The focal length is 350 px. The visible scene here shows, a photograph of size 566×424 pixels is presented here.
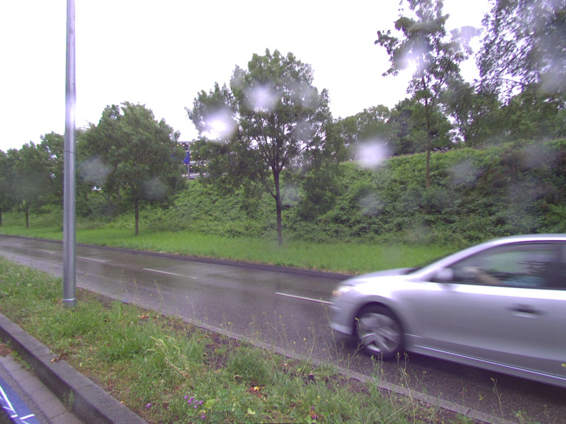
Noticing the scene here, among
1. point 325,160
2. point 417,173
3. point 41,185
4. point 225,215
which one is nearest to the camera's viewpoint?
point 325,160

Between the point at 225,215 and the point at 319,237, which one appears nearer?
the point at 319,237

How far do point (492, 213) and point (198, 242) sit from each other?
50.6ft

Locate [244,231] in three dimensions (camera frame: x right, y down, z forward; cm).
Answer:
(-250, 122, 2298)

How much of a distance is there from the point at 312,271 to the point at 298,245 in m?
5.92

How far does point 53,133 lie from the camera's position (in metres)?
35.9

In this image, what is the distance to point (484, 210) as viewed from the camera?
55.2 ft

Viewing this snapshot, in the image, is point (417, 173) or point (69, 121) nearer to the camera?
point (69, 121)

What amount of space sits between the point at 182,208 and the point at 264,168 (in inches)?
870

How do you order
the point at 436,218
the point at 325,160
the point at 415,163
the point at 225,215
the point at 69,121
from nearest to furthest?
the point at 69,121, the point at 325,160, the point at 436,218, the point at 415,163, the point at 225,215

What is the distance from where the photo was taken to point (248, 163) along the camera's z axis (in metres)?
14.1

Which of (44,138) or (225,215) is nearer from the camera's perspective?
(225,215)

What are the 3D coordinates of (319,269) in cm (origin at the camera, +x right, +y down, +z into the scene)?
(114, 177, 1117)

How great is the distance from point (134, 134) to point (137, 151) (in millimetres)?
1472

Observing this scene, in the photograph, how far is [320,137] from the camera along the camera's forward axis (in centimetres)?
1545

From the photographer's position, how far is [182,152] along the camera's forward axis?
2642 centimetres

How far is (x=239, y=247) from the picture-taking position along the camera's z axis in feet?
55.4

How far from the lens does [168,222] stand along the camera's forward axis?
3320 cm

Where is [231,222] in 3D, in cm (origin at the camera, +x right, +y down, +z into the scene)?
(-399, 76, 2693)

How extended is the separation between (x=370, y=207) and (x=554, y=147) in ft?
32.4

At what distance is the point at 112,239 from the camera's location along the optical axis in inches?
1011

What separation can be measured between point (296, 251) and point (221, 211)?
56.2ft

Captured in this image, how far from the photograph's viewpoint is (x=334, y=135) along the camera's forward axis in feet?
52.3
